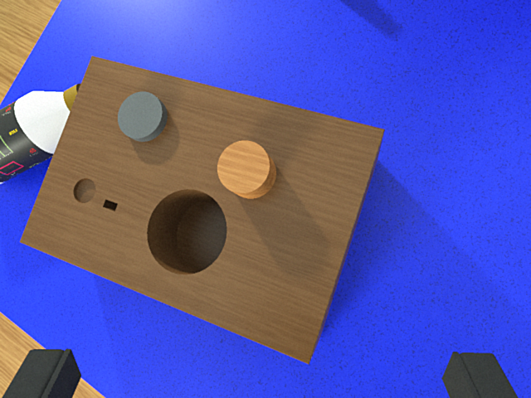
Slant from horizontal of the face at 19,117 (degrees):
6
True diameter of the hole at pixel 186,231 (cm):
5
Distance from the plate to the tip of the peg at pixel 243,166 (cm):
2
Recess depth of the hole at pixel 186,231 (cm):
4
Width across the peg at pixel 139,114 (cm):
3
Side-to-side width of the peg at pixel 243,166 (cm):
3
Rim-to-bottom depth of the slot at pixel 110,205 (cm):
1
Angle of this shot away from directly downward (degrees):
15
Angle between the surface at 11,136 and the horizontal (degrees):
28
